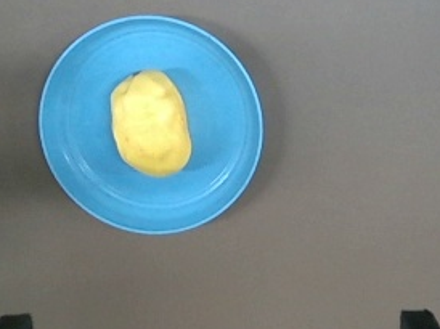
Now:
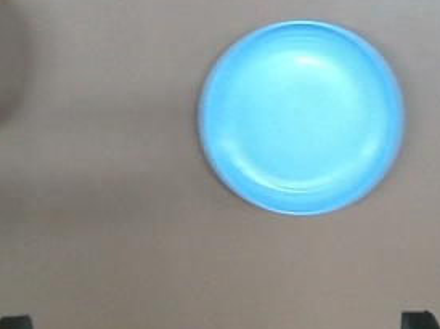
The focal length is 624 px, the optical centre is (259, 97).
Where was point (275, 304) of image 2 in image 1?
[147, 324]
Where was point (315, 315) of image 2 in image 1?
out of view
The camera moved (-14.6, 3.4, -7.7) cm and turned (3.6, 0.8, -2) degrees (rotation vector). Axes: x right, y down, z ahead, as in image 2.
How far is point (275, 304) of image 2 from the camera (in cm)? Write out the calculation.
Match in image 1: (147, 324)
Lens distortion: small
With the camera's turn undone = (147, 324) rotated by (-3.6, -0.8, 2) degrees = (126, 366)
Disparity in x = 126 - 275 = -149 px
Pixels from centre = 126 - 259 = -133 px
Depth = (focal length * move right - pixels from centre * move ahead) / disparity = (624 * (-14.6) - (-133) * (-7.7)) / (-149) = (-9110.4 - 1024.1) / (-149) = -10134.5 / (-149) = 68.0 cm
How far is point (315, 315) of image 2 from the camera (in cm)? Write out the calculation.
Match in image 1: out of view, so can't triangulate
Depth by eye ≈ 67.6 cm
